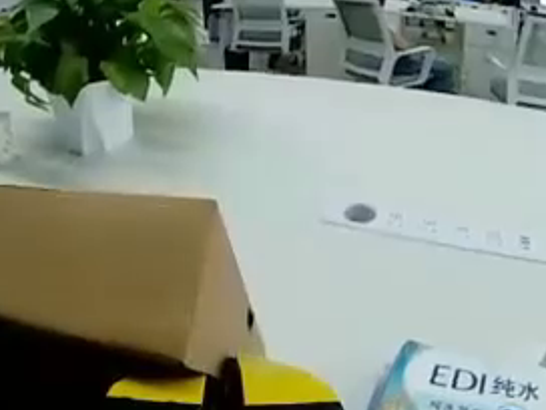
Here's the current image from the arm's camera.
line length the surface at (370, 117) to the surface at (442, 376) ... 641 millimetres
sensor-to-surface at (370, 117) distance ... 809 millimetres
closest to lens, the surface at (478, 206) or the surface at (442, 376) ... The surface at (442, 376)
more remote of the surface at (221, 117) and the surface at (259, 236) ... The surface at (221, 117)
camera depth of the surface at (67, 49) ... 524 millimetres
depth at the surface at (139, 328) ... 85 millimetres
